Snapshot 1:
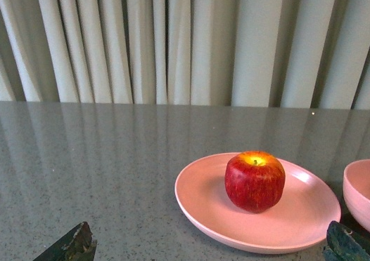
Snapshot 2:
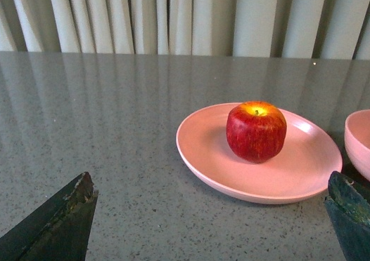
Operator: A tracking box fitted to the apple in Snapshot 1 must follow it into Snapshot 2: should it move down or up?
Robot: up
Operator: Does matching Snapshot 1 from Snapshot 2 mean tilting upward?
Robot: yes
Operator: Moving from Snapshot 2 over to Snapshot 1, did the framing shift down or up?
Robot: up
